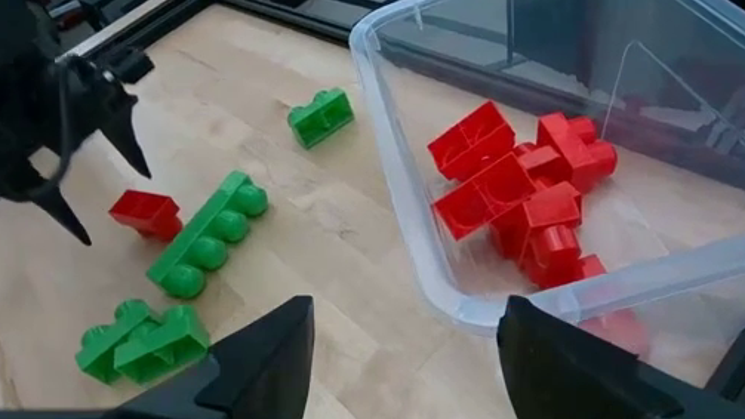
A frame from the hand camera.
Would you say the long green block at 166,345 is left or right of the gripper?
left

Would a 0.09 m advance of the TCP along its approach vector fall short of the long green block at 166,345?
yes

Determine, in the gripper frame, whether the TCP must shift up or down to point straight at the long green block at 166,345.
down

